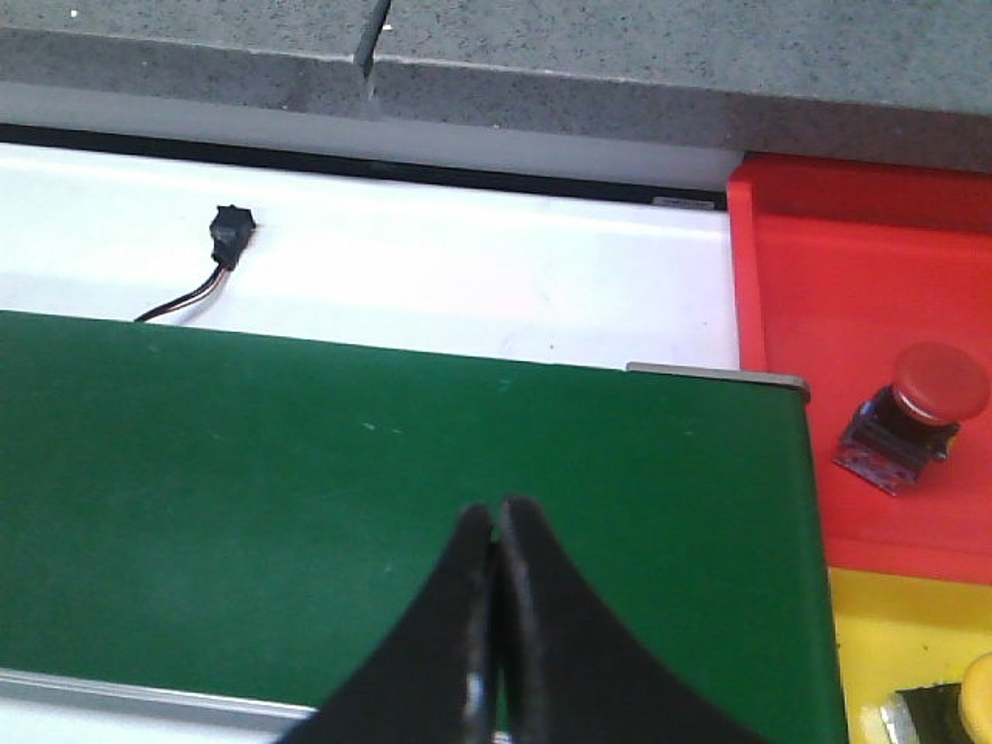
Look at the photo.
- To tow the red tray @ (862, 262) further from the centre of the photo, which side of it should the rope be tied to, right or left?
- right
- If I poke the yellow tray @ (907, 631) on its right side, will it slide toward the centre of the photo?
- yes
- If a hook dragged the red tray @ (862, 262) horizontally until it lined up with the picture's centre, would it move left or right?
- left
